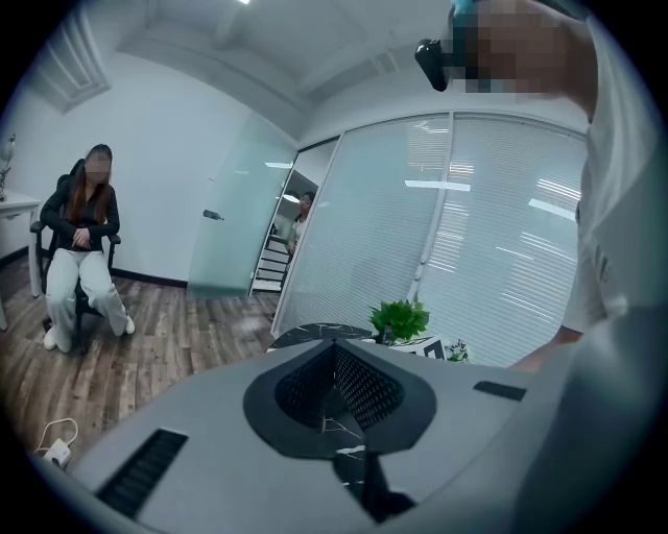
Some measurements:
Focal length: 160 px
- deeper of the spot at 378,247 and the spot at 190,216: The spot at 190,216.
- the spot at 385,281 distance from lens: 3 ft.
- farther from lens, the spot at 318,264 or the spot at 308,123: The spot at 308,123.
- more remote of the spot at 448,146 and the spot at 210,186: The spot at 210,186.
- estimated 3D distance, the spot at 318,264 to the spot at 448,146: 4 ft.
